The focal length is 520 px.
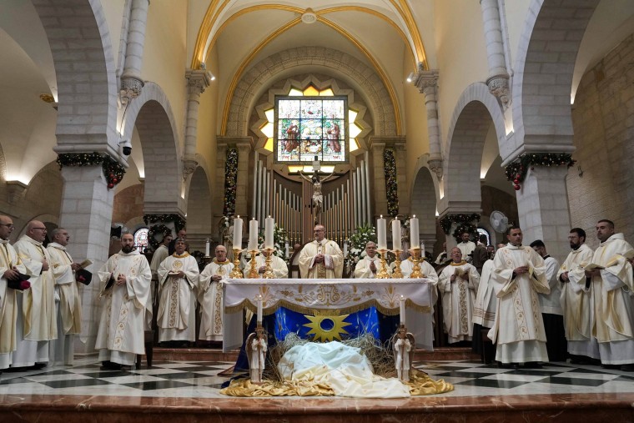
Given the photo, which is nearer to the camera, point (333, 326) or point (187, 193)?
point (333, 326)

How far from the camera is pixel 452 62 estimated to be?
39.0 ft

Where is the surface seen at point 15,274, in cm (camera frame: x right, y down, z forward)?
(-308, 65, 531)

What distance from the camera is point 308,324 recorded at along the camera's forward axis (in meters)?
5.25

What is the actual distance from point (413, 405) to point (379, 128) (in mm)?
14497

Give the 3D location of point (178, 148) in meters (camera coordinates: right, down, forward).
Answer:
(-3.33, -1.50, 12.45)

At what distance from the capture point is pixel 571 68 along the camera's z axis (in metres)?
8.31

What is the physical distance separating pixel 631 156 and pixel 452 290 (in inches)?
187

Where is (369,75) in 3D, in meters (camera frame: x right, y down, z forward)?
(1.81, -4.64, 17.73)

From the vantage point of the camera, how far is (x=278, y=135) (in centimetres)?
1769

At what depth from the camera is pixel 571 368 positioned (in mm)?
5918

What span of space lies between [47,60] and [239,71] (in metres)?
7.42

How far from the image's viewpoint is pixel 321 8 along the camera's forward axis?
52.3 ft

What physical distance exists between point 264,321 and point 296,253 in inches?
234

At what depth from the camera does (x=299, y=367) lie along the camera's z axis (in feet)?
14.6

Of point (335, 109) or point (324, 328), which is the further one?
point (335, 109)

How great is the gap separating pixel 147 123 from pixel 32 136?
4.50 metres

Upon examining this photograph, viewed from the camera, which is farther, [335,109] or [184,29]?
[335,109]

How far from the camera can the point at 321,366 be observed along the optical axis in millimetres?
4406

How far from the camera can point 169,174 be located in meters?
12.5

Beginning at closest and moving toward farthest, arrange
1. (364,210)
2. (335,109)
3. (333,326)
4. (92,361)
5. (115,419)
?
1. (115,419)
2. (333,326)
3. (92,361)
4. (364,210)
5. (335,109)

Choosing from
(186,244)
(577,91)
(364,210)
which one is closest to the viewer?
(186,244)

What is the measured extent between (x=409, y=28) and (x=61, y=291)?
427 inches
